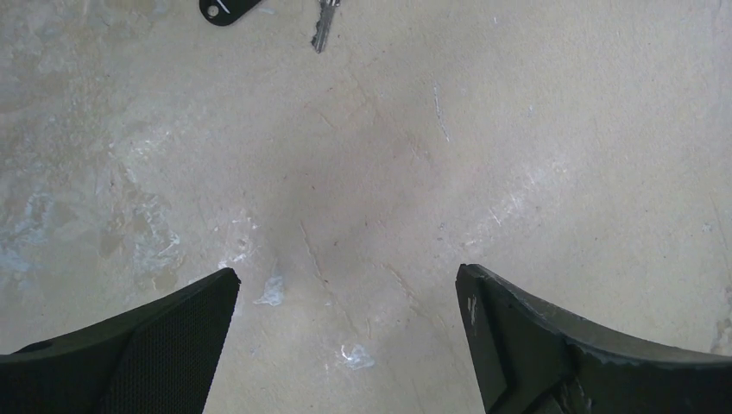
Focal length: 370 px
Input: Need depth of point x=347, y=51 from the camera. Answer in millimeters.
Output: ~216 millimetres
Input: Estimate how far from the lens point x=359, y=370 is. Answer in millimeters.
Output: ~236 millimetres
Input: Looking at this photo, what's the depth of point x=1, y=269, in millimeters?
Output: ~206 millimetres
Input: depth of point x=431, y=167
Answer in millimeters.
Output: ~229 millimetres
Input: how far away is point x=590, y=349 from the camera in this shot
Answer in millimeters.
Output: ~67 millimetres
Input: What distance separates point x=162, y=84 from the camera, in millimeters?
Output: ~206 millimetres
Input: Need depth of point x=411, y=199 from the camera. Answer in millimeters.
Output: ~229 millimetres
